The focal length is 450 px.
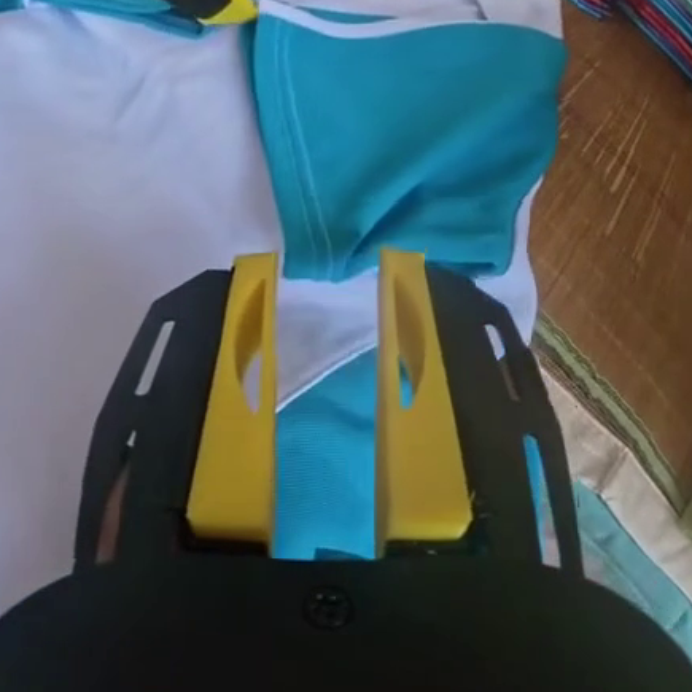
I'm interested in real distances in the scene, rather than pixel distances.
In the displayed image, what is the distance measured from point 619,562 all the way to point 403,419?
34.8cm

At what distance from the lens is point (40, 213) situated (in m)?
0.222

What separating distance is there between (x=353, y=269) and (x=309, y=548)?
0.481 ft

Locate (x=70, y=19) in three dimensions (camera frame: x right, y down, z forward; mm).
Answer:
(-228, -256, 253)

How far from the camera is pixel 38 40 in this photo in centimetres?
24.6

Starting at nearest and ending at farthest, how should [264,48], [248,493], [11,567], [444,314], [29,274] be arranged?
[248,493] → [444,314] → [11,567] → [29,274] → [264,48]

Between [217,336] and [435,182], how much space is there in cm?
20.8

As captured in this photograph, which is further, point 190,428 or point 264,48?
point 264,48

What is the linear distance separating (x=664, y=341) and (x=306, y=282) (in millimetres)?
283

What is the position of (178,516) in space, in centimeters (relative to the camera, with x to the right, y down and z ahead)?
(-2.5, 2.7, 6.4)

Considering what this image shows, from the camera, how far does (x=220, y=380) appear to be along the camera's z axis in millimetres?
82

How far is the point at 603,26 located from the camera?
41.1cm

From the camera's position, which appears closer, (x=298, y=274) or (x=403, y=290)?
(x=403, y=290)

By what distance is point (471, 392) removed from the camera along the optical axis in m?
0.083

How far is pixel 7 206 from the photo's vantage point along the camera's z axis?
0.711 ft

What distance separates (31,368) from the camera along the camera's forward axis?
0.198 meters

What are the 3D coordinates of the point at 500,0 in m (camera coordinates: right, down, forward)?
(0.152, -0.316, 0.320)

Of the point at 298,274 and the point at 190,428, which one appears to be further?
the point at 298,274

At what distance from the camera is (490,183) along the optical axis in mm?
260

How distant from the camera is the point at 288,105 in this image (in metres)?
0.251

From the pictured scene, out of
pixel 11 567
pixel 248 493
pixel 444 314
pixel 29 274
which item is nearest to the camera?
pixel 248 493

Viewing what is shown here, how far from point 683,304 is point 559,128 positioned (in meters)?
0.188

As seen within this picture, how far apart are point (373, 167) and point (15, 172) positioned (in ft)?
0.763
